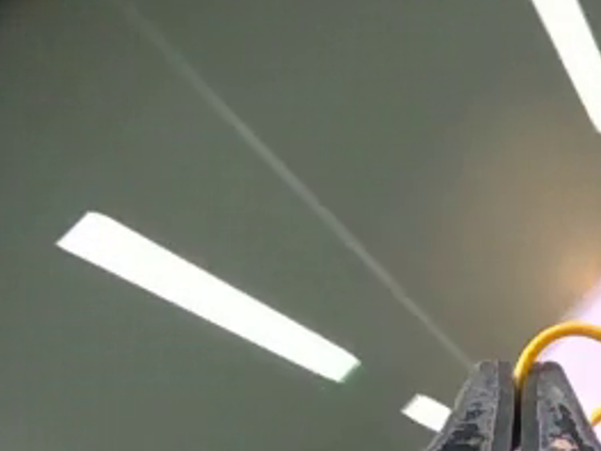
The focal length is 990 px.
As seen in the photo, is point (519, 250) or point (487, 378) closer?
point (487, 378)

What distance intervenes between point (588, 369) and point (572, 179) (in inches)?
18.93

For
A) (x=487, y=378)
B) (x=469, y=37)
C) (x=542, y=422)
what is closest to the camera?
(x=542, y=422)

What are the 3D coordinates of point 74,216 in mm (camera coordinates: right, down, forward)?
(-251, -9, 1232)

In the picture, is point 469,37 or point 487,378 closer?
point 487,378

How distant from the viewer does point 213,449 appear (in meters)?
1.225

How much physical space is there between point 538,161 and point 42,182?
582mm

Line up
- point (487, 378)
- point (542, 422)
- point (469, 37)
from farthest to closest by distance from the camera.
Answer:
point (469, 37) > point (487, 378) > point (542, 422)

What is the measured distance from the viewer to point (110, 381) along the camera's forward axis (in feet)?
3.920

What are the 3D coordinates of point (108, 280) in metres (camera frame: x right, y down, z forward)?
(-0.209, 0.064, 1.206)

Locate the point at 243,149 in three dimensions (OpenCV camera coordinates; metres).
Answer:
(-0.059, -0.086, 1.188)

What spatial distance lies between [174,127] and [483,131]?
36.1 centimetres

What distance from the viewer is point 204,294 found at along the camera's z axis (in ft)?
3.922

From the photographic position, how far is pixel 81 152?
4.102 ft

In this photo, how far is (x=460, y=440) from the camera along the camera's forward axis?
10.5cm

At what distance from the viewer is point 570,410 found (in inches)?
4.48

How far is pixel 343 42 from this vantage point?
46.48 inches

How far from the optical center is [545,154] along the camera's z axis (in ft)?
3.674

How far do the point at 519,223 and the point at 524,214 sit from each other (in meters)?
0.013

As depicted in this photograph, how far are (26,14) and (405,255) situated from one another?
0.564 metres

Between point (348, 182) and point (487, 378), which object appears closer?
point (487, 378)

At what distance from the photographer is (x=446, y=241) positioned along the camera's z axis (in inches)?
45.77

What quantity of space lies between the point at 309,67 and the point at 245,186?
0.515ft
